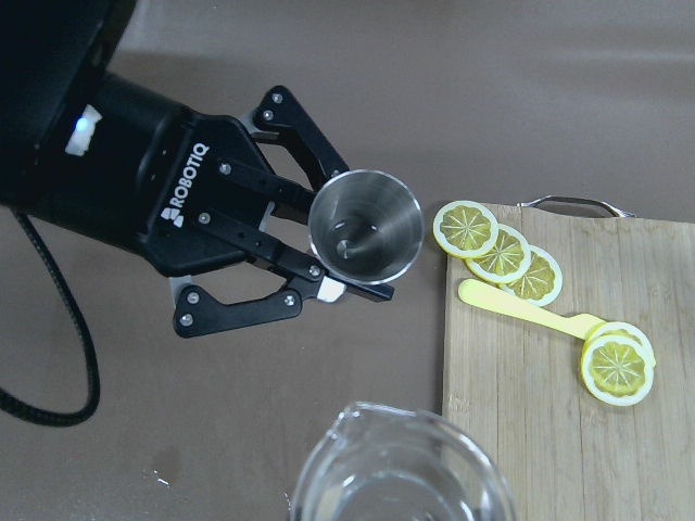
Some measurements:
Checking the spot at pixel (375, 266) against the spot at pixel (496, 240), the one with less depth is the spot at pixel (375, 266).
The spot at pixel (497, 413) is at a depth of 16.1 inches.
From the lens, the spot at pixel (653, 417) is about 16.1 inches away.
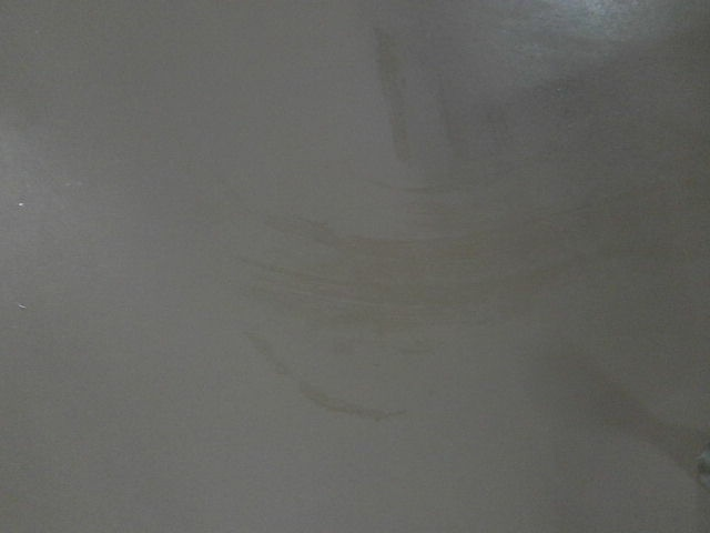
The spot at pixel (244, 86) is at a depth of 14.8 inches.
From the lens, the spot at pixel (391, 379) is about 14.0 inches away.
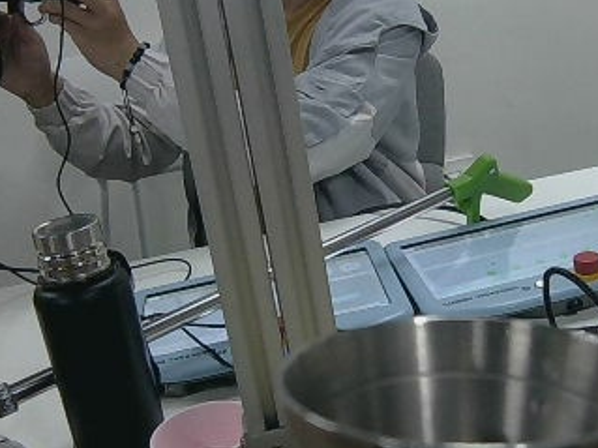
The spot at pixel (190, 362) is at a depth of 33.4 inches.
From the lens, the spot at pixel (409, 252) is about 39.6 inches away.
